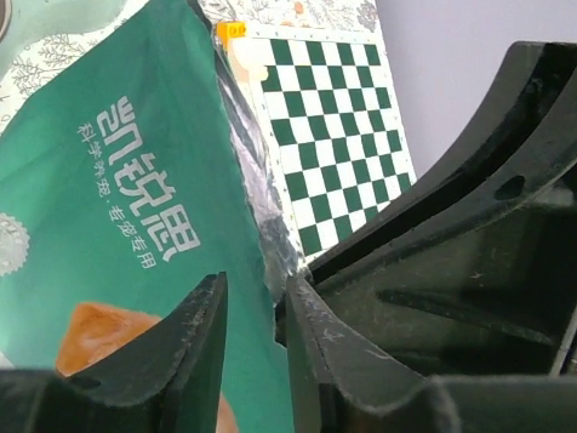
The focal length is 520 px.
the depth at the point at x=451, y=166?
0.165 m.
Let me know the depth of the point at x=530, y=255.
0.150 m.
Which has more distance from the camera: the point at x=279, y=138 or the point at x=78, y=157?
The point at x=279, y=138.
